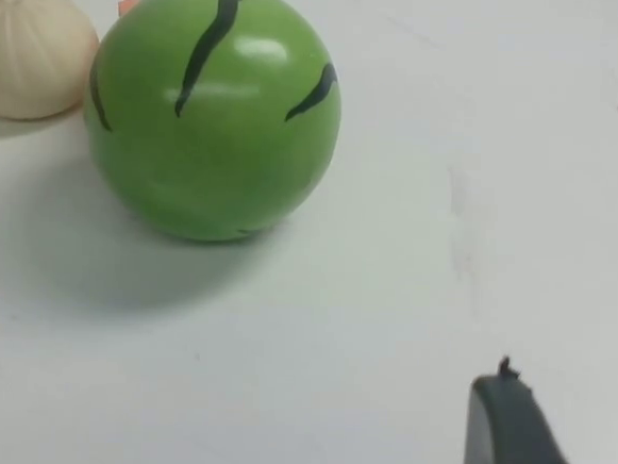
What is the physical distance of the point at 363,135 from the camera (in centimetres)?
34.1

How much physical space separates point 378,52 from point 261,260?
0.12 meters

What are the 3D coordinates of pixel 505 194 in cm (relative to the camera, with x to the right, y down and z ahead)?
(6.4, -1.2, 32.3)

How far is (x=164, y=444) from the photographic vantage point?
244mm

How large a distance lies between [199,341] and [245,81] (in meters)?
0.07

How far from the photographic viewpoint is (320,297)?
0.934ft

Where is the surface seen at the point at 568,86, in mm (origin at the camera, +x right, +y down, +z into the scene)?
(96, -54, 369)

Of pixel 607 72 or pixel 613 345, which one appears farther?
pixel 607 72

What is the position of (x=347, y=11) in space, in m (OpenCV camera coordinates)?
(0.016, -0.092, 0.401)

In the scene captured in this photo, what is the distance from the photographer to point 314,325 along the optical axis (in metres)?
0.28

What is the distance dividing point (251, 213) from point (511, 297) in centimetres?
8.2

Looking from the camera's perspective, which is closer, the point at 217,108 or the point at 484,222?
the point at 217,108

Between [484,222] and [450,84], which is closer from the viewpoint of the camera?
[484,222]

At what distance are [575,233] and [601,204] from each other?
1.8 centimetres

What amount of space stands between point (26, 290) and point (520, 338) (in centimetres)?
14.3

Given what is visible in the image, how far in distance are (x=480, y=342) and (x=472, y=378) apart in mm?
13

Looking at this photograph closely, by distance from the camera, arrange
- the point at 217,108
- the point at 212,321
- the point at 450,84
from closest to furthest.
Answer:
the point at 217,108
the point at 212,321
the point at 450,84

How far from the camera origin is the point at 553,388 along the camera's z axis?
26.7 cm

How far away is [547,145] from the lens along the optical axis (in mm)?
343

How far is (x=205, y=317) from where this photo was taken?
0.28m

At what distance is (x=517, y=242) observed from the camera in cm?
30.7

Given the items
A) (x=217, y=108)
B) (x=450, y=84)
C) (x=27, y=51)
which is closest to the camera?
(x=217, y=108)

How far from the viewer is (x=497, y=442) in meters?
0.10
